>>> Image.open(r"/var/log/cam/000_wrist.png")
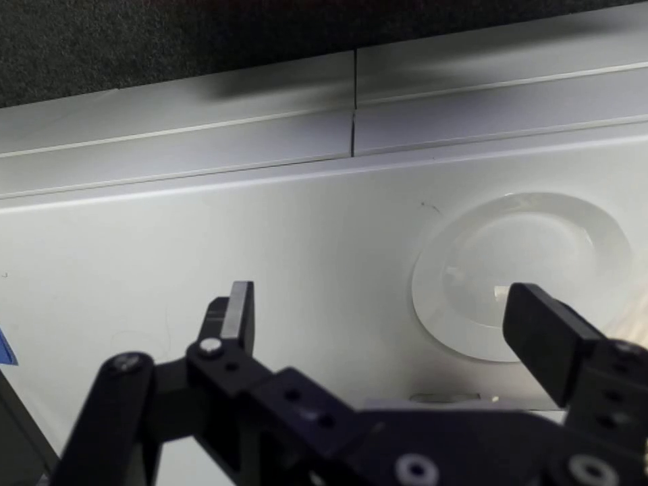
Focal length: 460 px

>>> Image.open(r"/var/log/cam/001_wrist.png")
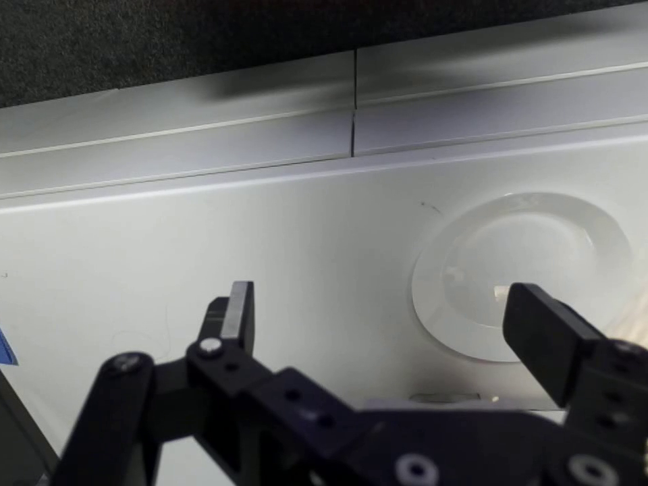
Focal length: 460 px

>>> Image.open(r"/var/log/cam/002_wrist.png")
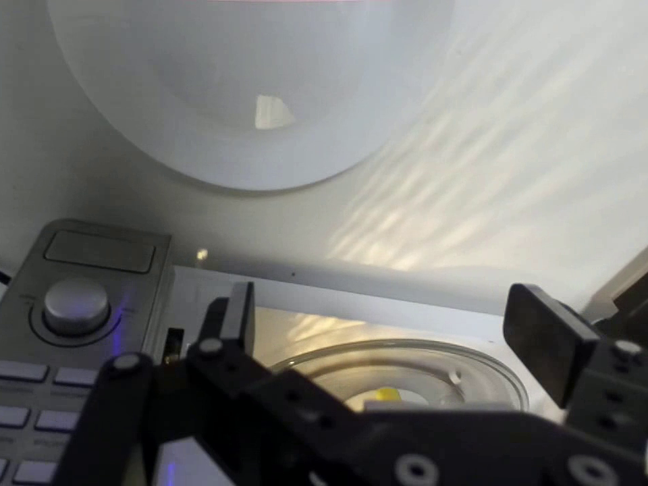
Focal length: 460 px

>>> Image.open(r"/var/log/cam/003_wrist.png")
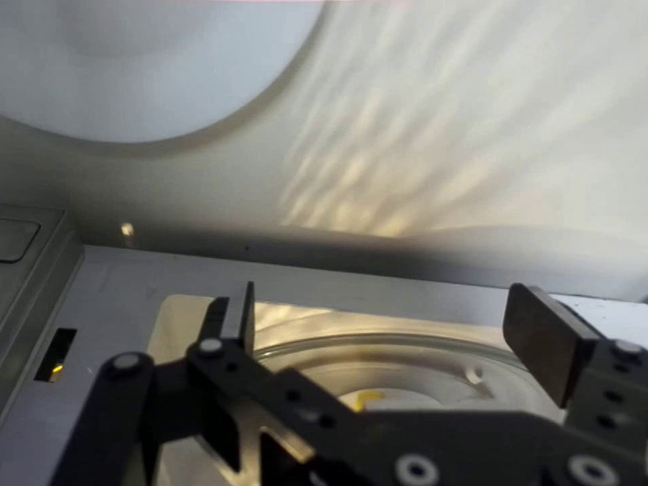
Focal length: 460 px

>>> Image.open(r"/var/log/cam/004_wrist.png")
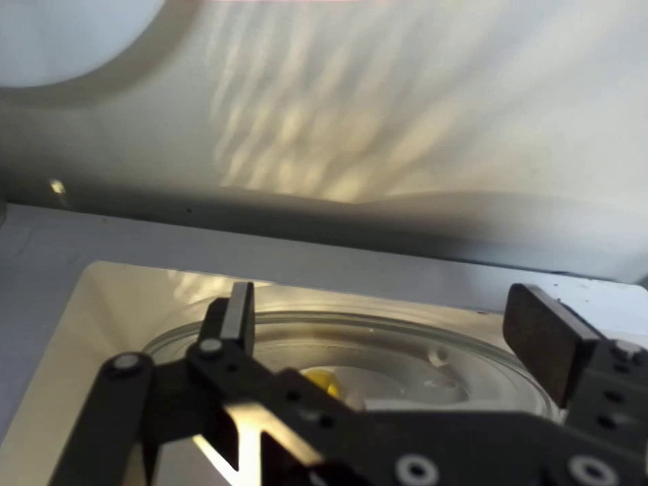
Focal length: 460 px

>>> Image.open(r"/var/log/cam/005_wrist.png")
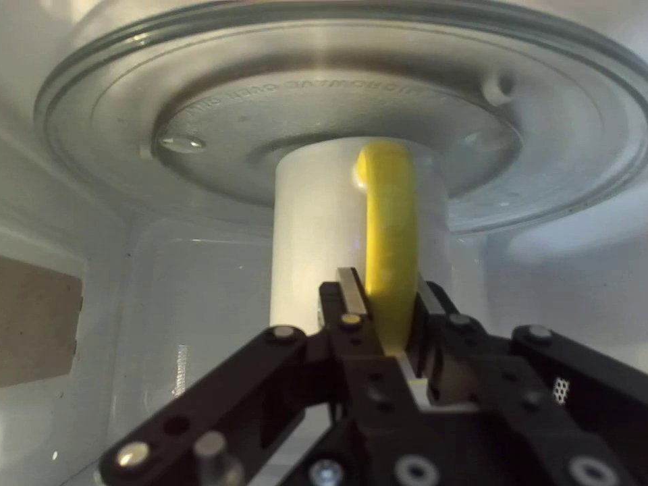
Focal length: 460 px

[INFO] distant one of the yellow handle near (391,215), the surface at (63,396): surface at (63,396)
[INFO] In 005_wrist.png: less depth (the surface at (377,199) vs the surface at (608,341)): surface at (377,199)
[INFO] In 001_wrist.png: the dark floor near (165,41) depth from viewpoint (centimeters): 113.9
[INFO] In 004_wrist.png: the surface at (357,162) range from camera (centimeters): 21.3
